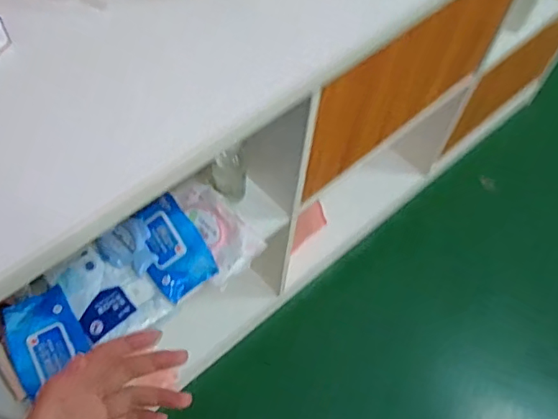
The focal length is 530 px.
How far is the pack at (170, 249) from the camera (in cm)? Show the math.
Opposite edges: (143, 208), (199, 287)
True span ≈ 17.9 cm
Span in pixels = √((199 − 143)² + (287 − 208)²) = 97 px
Distance = focal length × true span ÷ span in pixels = 530 × 17.9 ÷ 97 = 97.8 cm
